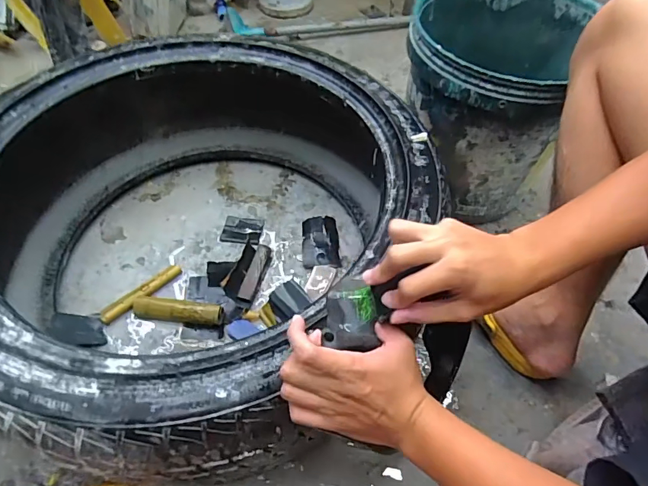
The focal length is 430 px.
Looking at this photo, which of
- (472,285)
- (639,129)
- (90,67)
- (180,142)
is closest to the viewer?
(472,285)

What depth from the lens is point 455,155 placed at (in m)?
0.685

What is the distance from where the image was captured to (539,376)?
0.617 m

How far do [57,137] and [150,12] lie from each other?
527mm

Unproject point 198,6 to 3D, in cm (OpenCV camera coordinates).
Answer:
(-37.5, -70.3, 126.5)

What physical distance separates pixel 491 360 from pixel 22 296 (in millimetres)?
731

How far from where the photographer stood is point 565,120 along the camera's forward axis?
479mm

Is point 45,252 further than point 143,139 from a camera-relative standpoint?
No

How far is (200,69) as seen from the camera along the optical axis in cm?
71.8

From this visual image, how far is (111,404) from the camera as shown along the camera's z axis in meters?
0.366

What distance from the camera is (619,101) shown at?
1.395ft

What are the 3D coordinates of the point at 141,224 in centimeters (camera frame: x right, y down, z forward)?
(-34.2, -3.4, 79.4)

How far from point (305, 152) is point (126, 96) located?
1.142 feet

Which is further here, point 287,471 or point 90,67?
point 90,67

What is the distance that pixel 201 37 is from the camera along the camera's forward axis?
715 millimetres

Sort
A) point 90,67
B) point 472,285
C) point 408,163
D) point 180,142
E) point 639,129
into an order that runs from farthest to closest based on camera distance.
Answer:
point 180,142 > point 90,67 > point 408,163 > point 639,129 > point 472,285

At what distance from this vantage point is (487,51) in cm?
78.7

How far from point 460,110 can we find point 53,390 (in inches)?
23.36

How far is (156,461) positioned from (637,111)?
554 millimetres

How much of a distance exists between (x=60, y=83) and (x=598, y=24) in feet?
2.309

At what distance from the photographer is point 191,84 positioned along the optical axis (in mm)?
749

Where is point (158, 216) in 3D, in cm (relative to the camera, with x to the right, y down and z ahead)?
(-31.5, -5.0, 80.8)

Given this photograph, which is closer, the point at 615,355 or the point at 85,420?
the point at 85,420
